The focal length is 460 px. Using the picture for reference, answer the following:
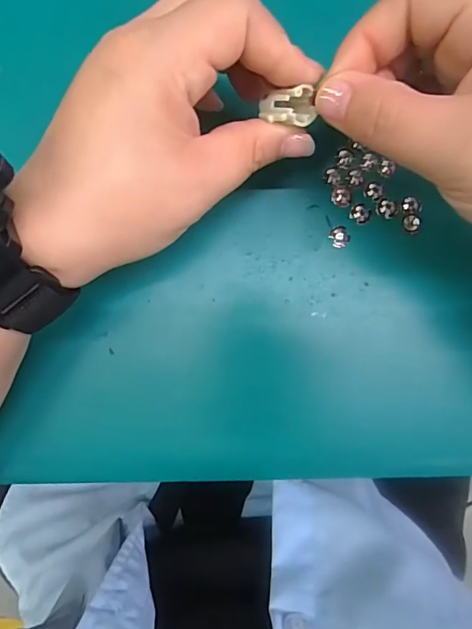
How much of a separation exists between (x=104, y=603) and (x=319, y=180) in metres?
0.224

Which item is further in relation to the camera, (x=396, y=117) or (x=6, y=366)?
(x=6, y=366)

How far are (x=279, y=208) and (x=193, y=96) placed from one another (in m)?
0.087

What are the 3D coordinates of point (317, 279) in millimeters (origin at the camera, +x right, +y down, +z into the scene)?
(41, -17, 231)

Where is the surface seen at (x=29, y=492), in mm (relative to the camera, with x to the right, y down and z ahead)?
(-190, 164, 425)

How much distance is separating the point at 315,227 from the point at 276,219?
0.065ft

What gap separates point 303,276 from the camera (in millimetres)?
231

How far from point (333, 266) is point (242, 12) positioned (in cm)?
12.1

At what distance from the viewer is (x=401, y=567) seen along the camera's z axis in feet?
0.730

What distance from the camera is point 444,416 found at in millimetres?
235

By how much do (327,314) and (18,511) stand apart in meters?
0.364

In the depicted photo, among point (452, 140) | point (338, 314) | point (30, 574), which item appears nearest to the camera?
point (452, 140)

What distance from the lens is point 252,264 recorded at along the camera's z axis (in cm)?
22.9

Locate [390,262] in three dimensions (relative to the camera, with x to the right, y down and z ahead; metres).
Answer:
(0.077, -0.026, 0.231)

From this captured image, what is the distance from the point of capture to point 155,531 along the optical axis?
34.2 cm

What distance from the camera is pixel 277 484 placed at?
0.276 meters

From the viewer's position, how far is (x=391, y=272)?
231mm

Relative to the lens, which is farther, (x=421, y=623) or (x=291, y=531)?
(x=291, y=531)

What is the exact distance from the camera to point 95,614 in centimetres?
20.3

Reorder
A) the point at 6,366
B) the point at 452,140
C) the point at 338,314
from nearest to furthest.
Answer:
the point at 452,140, the point at 6,366, the point at 338,314

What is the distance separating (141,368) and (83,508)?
9.44 inches

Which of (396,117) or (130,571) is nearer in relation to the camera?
(396,117)

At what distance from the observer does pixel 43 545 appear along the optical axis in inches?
15.97
